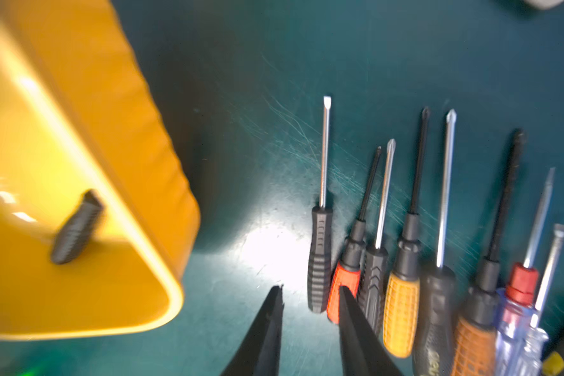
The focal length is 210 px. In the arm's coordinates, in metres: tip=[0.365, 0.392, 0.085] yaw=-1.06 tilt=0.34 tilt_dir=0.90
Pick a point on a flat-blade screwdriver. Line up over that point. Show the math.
Flat-blade screwdriver: pixel (319, 267)
Going straight down, the gripper lands at: (316, 248)
Error right in the picture ≈ 0.002 m
Error up in the picture ≈ -0.013 m
Picture right, in the arm's axes = (cos(yaw), sin(yaw)) = (cos(-1.06), sin(-1.06)) = (0.489, -0.872)
Picture up, in the arm's axes = (-sin(yaw), cos(yaw)) = (0.872, 0.489)
Move = error right × picture right + error up × picture up = 0.002 × (0.489, -0.872) + (-0.013) × (0.872, 0.489) = (-0.010, -0.008) m
Goal = tip + move = (0.365, 0.392) + (-0.010, -0.008) = (0.355, 0.384) m
Distance to move = √((-0.010)² + (-0.008)²) = 0.013 m
Lined up before moving (within 0.02 m)? 0.013 < 0.02, so yes
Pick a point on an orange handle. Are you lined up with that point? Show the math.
Orange handle: pixel (476, 353)
Going straight down, the gripper lands at: (316, 248)
Error right in the picture ≈ 0.106 m
Error up in the picture ≈ -0.056 m
Picture right, in the arm's axes = (cos(yaw), sin(yaw)) = (cos(-1.06), sin(-1.06)) = (0.489, -0.872)
Picture up, in the arm's axes = (-sin(yaw), cos(yaw)) = (0.872, 0.489)
Move = error right × picture right + error up × picture up = 0.106 × (0.489, -0.872) + (-0.056) × (0.872, 0.489) = (0.003, -0.120) m
Goal = tip + move = (0.365, 0.392) + (0.003, -0.120) = (0.368, 0.272) m
Distance to move = √(0.003² + (-0.120)²) = 0.120 m
Lined up (within 0.02 m)? 0.120 ≥ 0.02, so no
